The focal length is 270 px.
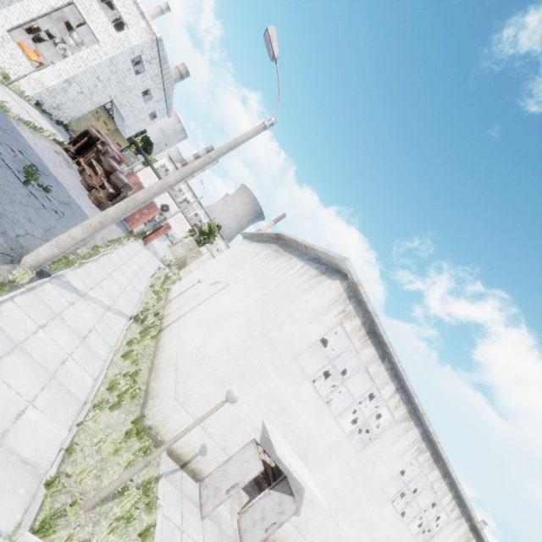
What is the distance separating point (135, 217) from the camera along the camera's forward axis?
2520 centimetres

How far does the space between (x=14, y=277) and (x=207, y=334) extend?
6.11 m

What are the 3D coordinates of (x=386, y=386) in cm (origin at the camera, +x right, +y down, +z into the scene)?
(456, 456, 1070)

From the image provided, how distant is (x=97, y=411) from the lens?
660 cm

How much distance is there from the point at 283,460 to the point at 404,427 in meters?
6.42

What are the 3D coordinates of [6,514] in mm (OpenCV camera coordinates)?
(-3872, 3562, 3965)

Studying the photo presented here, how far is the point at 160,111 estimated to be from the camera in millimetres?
36312

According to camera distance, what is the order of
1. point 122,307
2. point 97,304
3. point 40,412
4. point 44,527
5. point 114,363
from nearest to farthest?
1. point 44,527
2. point 40,412
3. point 114,363
4. point 97,304
5. point 122,307

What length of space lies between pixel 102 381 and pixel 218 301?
20.9 ft

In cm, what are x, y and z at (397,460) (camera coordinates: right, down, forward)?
(546, 816, 1169)

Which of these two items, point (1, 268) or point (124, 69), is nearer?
point (1, 268)

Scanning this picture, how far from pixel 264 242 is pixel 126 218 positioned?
1455cm

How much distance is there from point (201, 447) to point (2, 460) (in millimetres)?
5506

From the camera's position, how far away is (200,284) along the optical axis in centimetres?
1872

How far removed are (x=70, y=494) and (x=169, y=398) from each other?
340 cm

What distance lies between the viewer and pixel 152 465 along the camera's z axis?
7.52 meters

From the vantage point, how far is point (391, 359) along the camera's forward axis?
407 inches

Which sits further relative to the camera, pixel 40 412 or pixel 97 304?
pixel 97 304

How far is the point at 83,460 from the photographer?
5664mm

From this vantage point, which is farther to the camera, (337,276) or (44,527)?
(337,276)

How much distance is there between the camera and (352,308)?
31.2ft

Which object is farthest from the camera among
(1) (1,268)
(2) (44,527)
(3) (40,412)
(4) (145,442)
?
(4) (145,442)

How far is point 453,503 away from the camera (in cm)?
1354
